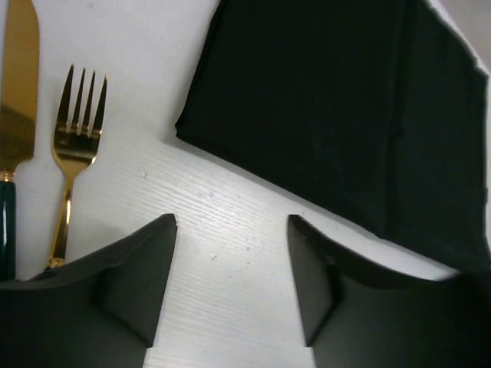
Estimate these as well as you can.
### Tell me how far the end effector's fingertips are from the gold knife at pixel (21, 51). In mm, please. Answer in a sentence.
Measured at the fingertips, my distance to the gold knife at pixel (21, 51) is 150 mm.

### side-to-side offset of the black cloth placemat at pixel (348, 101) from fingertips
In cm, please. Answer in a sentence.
Lining my fingers up with the black cloth placemat at pixel (348, 101) takes a sideways move of 10.4 cm right.

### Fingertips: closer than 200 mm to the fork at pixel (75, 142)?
Yes

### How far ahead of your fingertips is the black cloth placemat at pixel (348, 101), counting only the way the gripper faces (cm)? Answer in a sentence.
Along where the gripper points, the separation between its tips and the black cloth placemat at pixel (348, 101) is 16.6 cm.

